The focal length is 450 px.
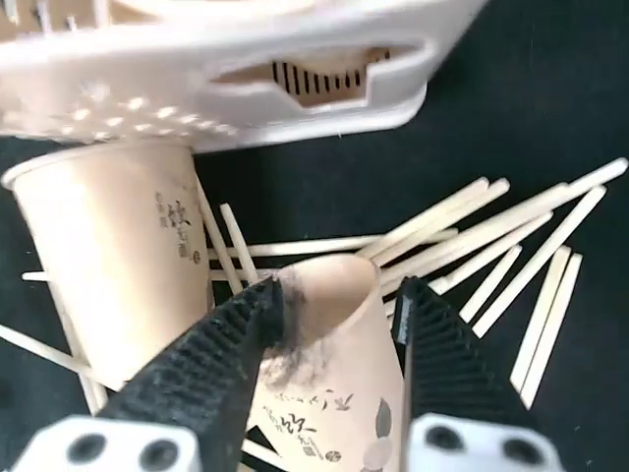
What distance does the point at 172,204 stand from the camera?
0.183 m

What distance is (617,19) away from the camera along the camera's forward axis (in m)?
0.185

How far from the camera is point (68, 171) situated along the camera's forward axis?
16.5 cm

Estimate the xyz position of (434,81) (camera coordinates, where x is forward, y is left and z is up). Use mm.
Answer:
(199, -56, 66)

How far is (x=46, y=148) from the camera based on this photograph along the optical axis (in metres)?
0.229

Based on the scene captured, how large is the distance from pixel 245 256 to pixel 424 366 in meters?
0.138

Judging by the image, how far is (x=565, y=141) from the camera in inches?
7.66

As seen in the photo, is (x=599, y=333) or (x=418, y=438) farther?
(x=599, y=333)

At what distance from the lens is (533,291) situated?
0.673ft

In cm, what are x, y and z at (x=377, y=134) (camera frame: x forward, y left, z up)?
(20.6, -3.2, 4.4)

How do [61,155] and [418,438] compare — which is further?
[61,155]

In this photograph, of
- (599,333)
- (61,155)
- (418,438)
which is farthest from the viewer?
(599,333)

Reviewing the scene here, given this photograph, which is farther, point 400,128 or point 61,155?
point 400,128

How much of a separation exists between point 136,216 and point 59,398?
0.152 meters

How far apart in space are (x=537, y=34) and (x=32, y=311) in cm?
28.5

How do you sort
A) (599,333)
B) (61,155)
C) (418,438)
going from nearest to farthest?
(418,438) < (61,155) < (599,333)

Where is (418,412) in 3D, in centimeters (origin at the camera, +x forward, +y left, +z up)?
(8.4, -2.1, -3.5)

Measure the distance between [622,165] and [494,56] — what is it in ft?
0.236

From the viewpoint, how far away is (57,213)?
16.8 cm

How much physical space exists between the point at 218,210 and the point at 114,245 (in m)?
0.062

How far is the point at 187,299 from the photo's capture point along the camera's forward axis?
185mm

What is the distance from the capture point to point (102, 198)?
16.8cm

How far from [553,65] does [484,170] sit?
0.052 metres
